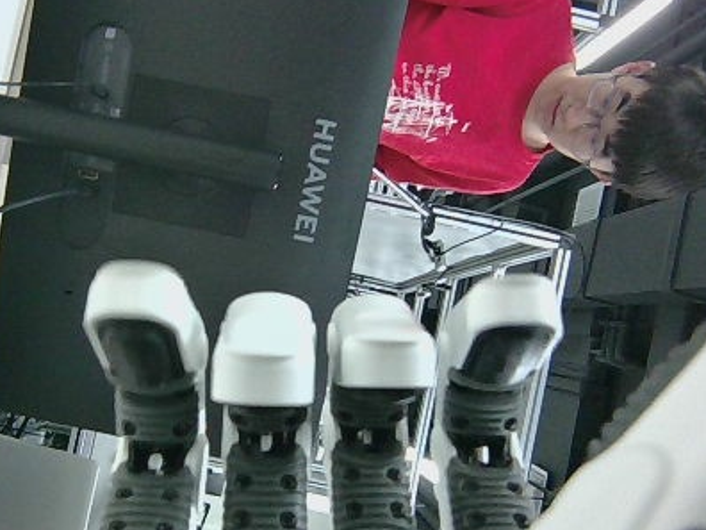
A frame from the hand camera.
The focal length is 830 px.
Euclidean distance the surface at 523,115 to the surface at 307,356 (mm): 1258
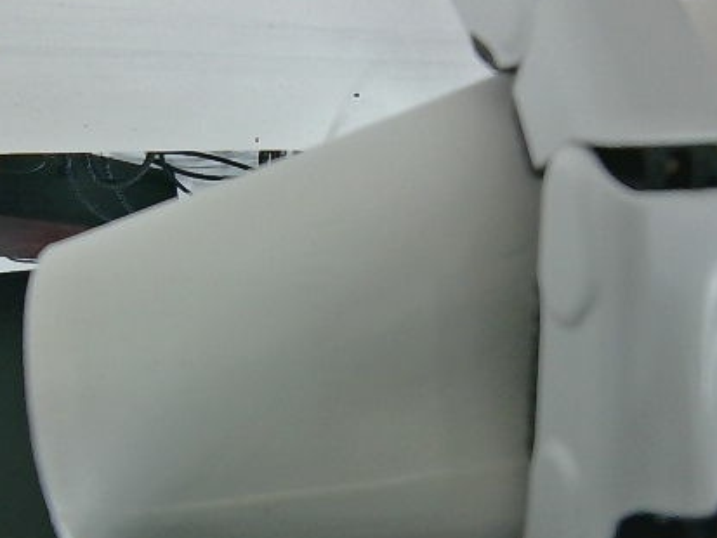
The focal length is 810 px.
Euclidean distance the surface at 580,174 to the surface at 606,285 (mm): 11
